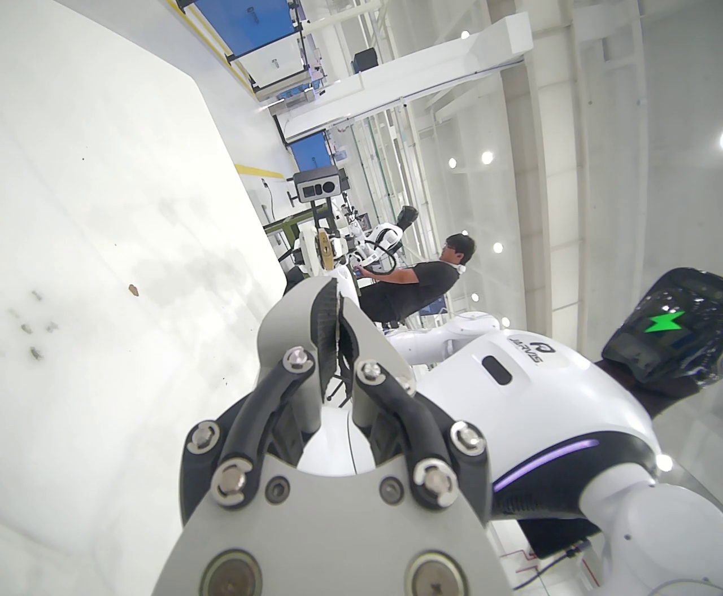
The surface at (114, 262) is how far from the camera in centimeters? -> around 27.7 centimeters
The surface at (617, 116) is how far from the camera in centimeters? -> around 227.5 centimeters
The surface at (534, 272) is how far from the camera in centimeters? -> around 392.1 centimeters
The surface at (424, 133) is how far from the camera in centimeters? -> around 498.3 centimeters
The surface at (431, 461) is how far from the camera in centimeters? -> around 6.2 centimeters
